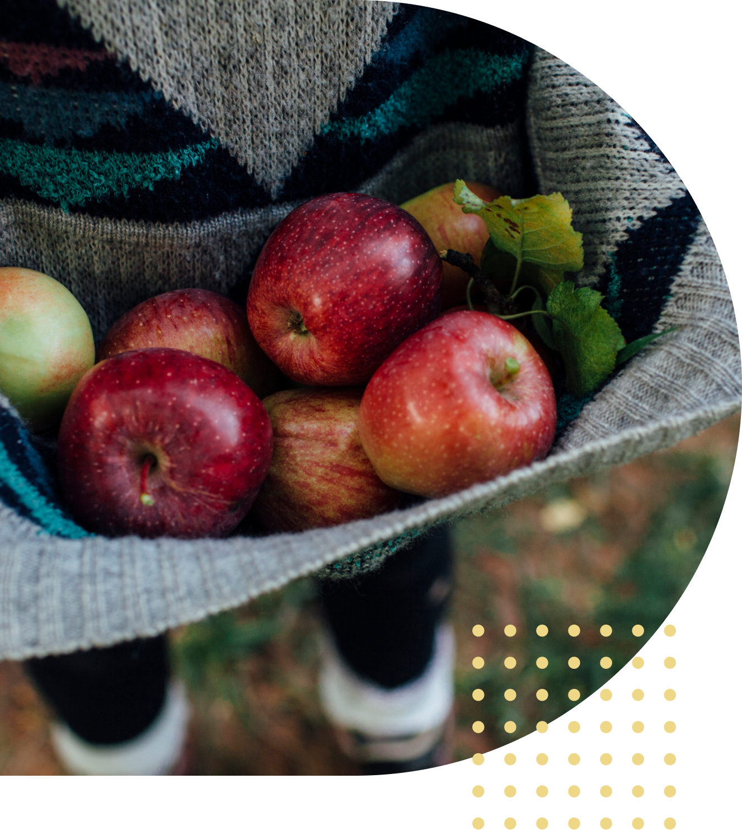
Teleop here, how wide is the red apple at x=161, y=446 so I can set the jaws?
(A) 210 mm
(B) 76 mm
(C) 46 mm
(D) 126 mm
(B)
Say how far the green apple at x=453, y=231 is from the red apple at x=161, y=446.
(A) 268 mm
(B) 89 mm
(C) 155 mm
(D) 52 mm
(C)
